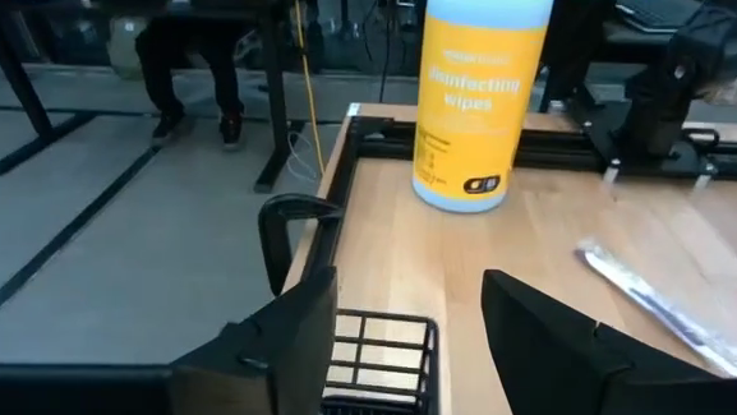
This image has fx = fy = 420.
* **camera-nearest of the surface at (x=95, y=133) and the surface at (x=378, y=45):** The surface at (x=95, y=133)
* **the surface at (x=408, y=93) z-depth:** 2.92 m
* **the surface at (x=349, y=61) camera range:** 3.33 m
